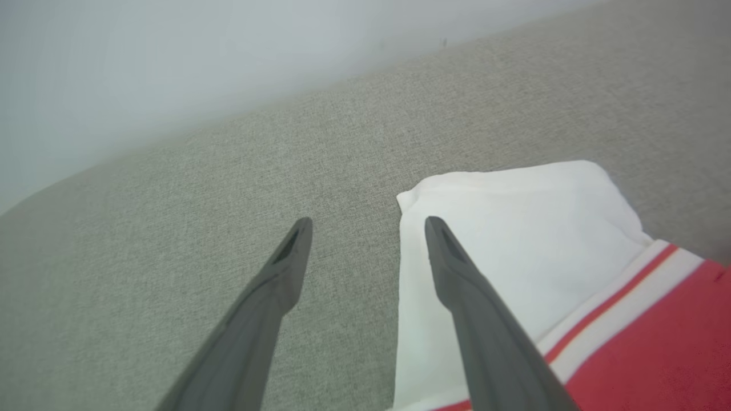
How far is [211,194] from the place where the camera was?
0.566 ft

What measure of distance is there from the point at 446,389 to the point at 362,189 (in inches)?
4.19

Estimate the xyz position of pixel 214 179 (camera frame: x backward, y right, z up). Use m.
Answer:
(-0.177, -0.097, 0.025)

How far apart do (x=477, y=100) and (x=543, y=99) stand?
41 mm

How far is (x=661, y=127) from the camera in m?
0.154

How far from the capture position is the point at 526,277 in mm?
134

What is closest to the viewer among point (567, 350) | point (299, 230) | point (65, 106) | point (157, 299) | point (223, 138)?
point (299, 230)

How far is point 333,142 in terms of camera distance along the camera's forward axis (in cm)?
17.7

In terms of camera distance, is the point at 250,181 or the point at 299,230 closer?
the point at 299,230

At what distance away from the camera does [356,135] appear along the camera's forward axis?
178mm

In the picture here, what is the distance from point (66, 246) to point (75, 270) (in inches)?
0.94

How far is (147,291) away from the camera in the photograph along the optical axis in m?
0.152

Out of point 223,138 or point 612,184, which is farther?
point 223,138

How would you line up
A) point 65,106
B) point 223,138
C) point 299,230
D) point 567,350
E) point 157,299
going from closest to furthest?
1. point 299,230
2. point 567,350
3. point 157,299
4. point 223,138
5. point 65,106

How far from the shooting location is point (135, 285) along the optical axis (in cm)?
15.4

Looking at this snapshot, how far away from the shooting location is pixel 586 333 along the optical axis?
120mm

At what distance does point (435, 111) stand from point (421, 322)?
12.9 cm

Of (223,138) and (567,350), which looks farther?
(223,138)

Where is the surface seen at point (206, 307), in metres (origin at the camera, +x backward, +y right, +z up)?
(-0.143, -0.083, -0.047)

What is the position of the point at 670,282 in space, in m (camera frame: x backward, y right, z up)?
(-0.118, 0.138, -0.030)

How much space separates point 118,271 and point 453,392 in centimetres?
19.5

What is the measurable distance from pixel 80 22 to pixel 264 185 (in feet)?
0.919

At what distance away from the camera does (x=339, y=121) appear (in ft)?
0.606
